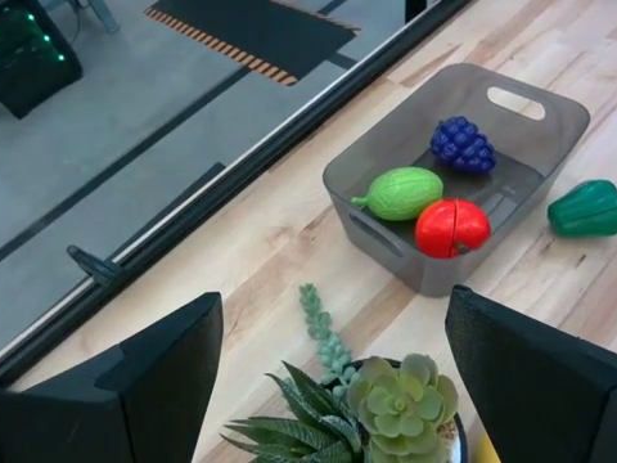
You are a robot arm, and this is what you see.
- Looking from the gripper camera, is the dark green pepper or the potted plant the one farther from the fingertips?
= dark green pepper
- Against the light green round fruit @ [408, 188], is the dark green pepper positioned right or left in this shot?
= right
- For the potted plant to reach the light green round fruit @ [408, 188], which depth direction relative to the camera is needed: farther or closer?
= farther
